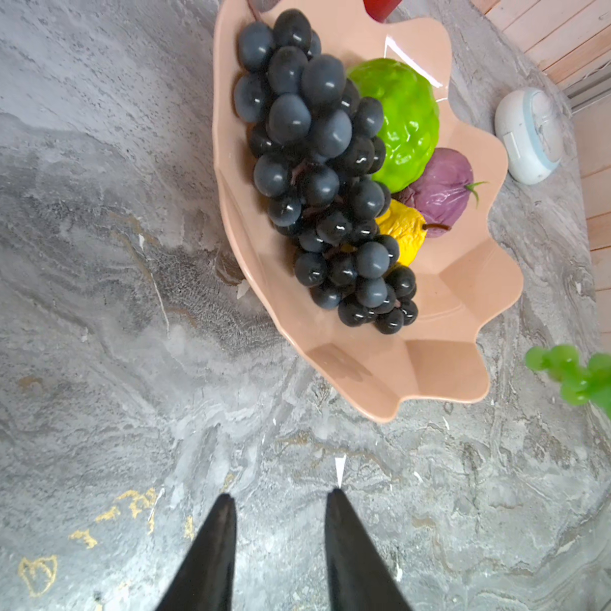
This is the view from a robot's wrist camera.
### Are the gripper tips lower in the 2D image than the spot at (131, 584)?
Nope.

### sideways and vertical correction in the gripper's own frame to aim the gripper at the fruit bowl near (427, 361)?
10.1 centimeters right, 4.1 centimeters down.

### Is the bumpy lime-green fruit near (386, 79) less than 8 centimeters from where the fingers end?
Nope.

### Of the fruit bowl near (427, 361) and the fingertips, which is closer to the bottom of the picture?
The fingertips.

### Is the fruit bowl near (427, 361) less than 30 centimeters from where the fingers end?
Yep.

